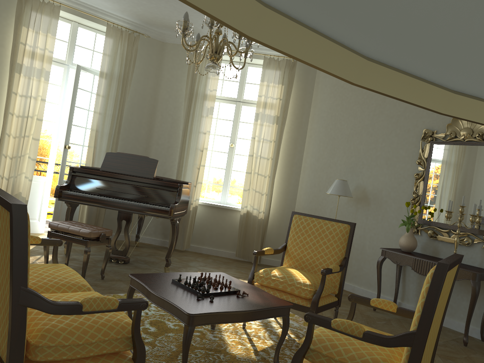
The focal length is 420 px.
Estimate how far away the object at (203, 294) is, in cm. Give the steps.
Endpoints: (171, 281), (239, 291)
Real span ~ 50.2 cm
Apparent span = sqrt((239 - 171)**2 + (291 - 281)**2) = 69 px
Distance = focal length * real span / apparent span = 420 * 50.2 / 69 = 305.6 cm
